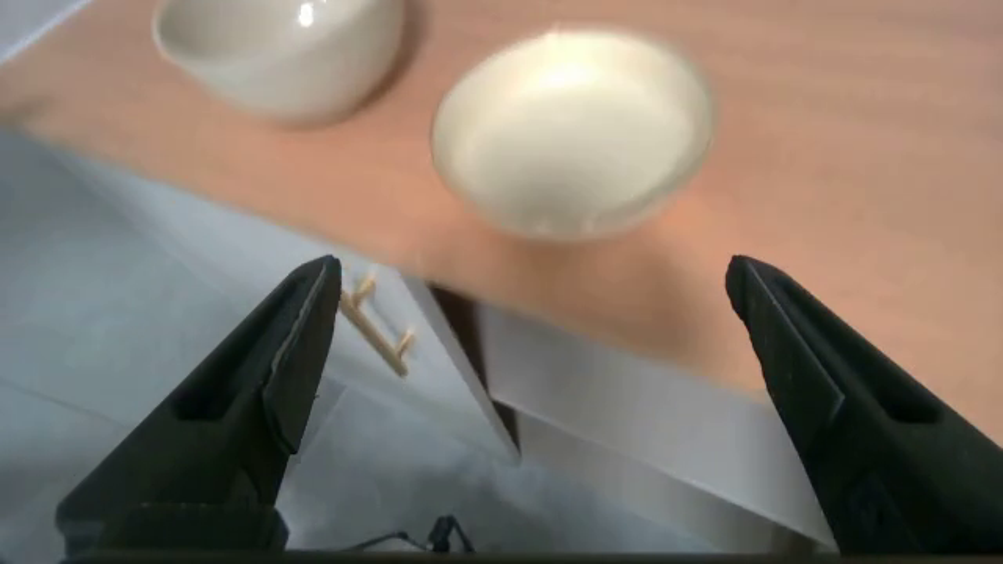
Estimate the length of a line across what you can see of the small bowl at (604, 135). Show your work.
Real span ≈ 15.1 cm
Endpoints: (431, 135), (710, 135)
Span in pixels = 710 - 431 = 279 px
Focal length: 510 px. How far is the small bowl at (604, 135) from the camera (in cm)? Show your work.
Distance from the camera = focal length * real span / span in pixels = 510 * 15.1 / 279 = 27.6 cm
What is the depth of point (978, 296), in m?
0.195
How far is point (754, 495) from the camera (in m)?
0.465
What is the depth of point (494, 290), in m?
0.237
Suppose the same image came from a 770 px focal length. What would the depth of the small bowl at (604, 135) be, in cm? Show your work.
Distance from the camera = focal length * real span / span in pixels = 770 * 15.1 / 279 = 41.7 cm
